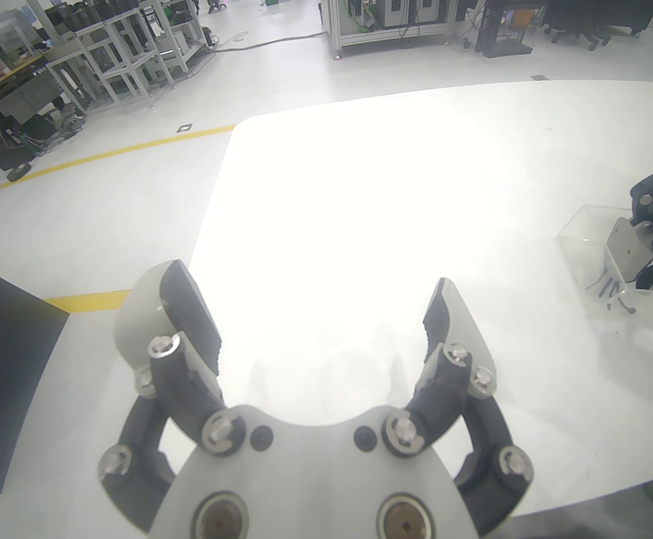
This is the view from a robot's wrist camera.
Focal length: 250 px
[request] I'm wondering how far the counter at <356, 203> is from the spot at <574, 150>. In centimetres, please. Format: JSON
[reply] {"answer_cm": 32.4}
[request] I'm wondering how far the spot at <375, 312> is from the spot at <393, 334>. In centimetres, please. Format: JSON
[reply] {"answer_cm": 2.5}
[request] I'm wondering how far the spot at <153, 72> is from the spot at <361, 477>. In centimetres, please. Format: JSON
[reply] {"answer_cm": 424.0}
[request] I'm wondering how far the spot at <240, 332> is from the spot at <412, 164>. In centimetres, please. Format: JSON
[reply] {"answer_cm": 31.0}
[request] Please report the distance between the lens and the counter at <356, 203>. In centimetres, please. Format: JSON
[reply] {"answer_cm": 30.7}
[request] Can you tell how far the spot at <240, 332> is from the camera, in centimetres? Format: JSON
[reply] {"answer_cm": 23.1}
